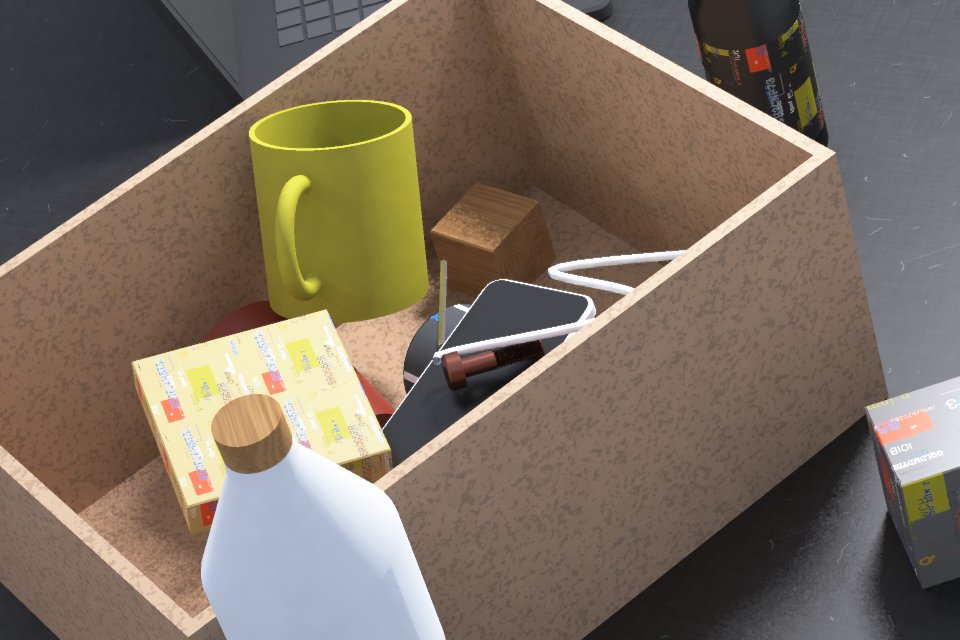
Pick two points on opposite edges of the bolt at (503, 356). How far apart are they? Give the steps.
Actual size ≈ 5.2 cm
Opposite edges: (444, 373), (542, 346)
Size in pixels = sqrt((542 - 444)^2 + (373 - 346)^2) = 102 px
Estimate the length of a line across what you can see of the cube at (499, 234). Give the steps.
Actual size ≈ 6.4 cm
Opposite edges: (437, 254), (544, 221)
Size in pixels = sqrt((544 - 437)^2 + (254 - 221)^2) = 112 px
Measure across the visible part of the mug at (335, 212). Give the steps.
Actual size ≈ 8.5 cm
Opposite edges: (260, 221), (419, 202)
Size in pixels = sqrt((419 - 260)^2 + (221 - 202)^2) = 160 px
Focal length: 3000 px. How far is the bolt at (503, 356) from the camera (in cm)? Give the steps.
Depth = focal length * actual size / size in pixels = 3000 * 5.2 / 102 = 152.9 cm
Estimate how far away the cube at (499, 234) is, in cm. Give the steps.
Depth = focal length * actual size / size in pixels = 3000 * 6.4 / 112 = 171.4 cm
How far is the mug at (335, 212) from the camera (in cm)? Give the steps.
Depth = focal length * actual size / size in pixels = 3000 * 8.5 / 160 = 159.4 cm
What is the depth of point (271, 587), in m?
1.232
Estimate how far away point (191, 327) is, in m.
1.654
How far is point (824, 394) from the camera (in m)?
1.544
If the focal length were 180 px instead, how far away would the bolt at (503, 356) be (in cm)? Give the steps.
Depth = focal length * actual size / size in pixels = 180 * 5.2 / 102 = 9.2 cm
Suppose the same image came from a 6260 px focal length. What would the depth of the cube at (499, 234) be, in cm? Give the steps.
Depth = focal length * actual size / size in pixels = 6260 * 6.4 / 112 = 357.7 cm
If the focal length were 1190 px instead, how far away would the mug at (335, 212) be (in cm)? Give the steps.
Depth = focal length * actual size / size in pixels = 1190 * 8.5 / 160 = 63.2 cm
